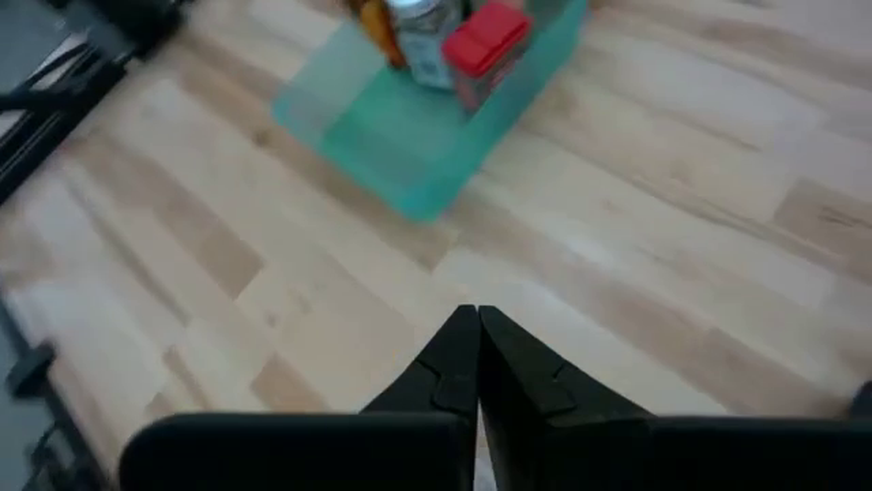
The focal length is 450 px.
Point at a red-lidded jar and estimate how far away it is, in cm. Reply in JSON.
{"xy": [483, 49], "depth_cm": 34.2}
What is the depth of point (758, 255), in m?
0.318
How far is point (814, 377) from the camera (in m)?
0.284
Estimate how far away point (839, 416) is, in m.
0.274
